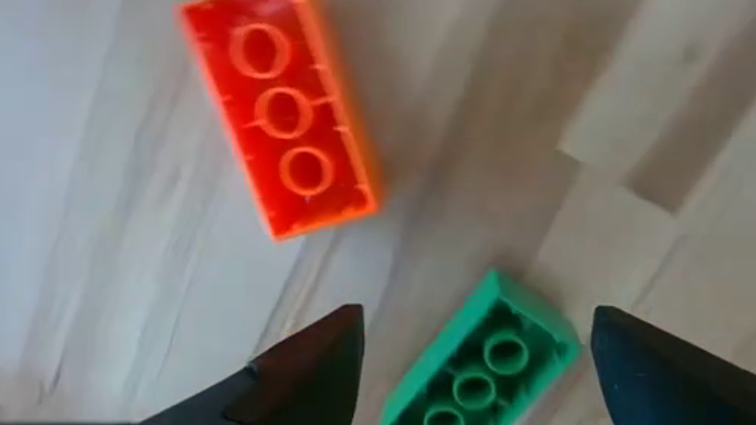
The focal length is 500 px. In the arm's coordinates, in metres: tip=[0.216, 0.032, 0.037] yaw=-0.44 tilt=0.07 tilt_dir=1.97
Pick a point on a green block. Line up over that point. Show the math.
Green block: at (505, 348)
Spot straight below the gripper: (483, 254)
Gap right in the picture ≈ 0.007 m
Gap up in the picture ≈ -0.026 m
Picture right, in the arm's axes = (cos(yaw), sin(yaw)) = (cos(-0.44), sin(-0.44)) = (0.905, -0.426)
Picture up, in the arm's axes = (-sin(yaw), cos(yaw)) = (0.426, 0.905)
Move = gap right * picture right + gap up * picture up = 0.007 * (0.905, -0.426) + (-0.026) * (0.426, 0.905) = (-0.005, -0.027) m
Goal = tip + move = (0.216, 0.032) + (-0.005, -0.027) = (0.211, 0.005) m
Length of the move = sqrt((-0.005)^2 + (-0.027)^2) = 0.027 m
Lined up already (within 0.02 m)? 0.027 >= 0.02, so no
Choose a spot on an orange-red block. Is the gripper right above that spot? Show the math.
Orange-red block: at (253, 26)
Spot straight below the gripper: (483, 254)
Gap right in the picture ≈ -0.059 m
Gap up in the picture ≈ 0.067 m
Picture right, in the arm's axes = (cos(yaw), sin(yaw)) = (cos(-0.44), sin(-0.44)) = (0.905, -0.426)
Picture up, in the arm's axes = (-sin(yaw), cos(yaw)) = (0.426, 0.905)
Move = gap right * picture right + gap up * picture up = -0.059 * (0.905, -0.426) + 0.067 * (0.426, 0.905) = (-0.025, 0.086) m
Goal = tip + move = (0.216, 0.032) + (-0.025, 0.086) = (0.191, 0.118) m
Length of the move = sqrt((-0.025)^2 + 0.086^2) = 0.090 m
Lined up (within 0.02 m)? 0.090 >= 0.02, so no
